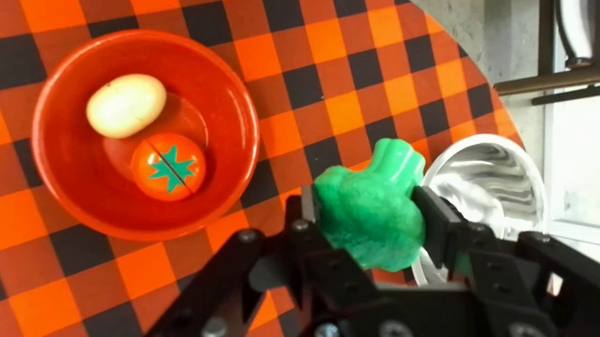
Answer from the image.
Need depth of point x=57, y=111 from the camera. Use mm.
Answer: 259 mm
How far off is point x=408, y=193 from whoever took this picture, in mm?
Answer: 162 mm
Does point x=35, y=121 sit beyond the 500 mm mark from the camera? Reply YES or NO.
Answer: NO
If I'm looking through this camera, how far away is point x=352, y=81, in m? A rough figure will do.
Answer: 0.39 m
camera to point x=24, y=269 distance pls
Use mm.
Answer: 288 mm
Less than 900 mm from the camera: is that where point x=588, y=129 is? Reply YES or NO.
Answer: NO
